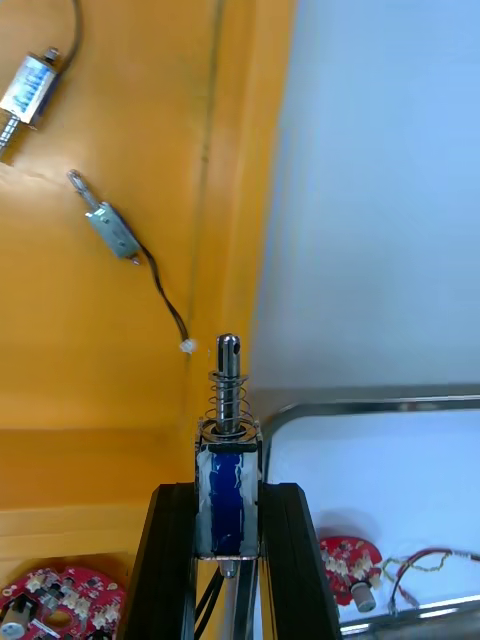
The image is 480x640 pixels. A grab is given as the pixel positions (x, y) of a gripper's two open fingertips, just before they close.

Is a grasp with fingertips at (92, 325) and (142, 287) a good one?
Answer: No

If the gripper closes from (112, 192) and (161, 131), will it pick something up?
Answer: No

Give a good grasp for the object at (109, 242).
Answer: [[76, 235], [130, 196]]

